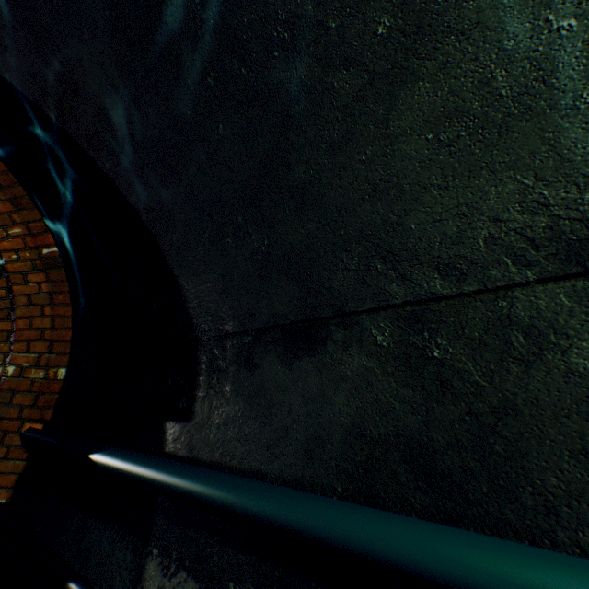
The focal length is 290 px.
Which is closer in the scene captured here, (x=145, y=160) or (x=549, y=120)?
(x=549, y=120)

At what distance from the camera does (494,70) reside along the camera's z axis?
0.84 metres

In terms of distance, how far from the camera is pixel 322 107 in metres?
1.15

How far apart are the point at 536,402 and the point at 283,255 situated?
0.96 m

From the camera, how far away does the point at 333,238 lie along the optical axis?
115 centimetres

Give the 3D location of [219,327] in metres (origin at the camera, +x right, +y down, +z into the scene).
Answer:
(-0.38, 0.16, 1.48)

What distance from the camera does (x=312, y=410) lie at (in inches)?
40.6

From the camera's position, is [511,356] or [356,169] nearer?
[511,356]

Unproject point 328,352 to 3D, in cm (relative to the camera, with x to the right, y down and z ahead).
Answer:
(12, 21, 107)

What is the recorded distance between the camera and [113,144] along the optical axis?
1908 millimetres

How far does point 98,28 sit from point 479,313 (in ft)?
7.45

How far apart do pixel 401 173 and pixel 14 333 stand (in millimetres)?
3211

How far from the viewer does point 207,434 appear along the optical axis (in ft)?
4.28

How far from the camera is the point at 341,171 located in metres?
1.13

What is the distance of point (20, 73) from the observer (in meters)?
1.94

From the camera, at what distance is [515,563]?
54 cm

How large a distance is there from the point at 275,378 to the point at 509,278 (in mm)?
849

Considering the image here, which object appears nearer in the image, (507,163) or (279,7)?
(507,163)

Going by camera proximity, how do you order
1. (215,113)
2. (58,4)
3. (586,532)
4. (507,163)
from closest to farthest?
(586,532) → (507,163) → (215,113) → (58,4)

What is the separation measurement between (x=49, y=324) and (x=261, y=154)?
2.59 meters

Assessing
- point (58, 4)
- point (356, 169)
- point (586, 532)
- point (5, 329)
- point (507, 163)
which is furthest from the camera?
point (5, 329)

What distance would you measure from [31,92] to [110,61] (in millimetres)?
850

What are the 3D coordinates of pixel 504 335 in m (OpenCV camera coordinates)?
(0.54, 0.11, 0.76)
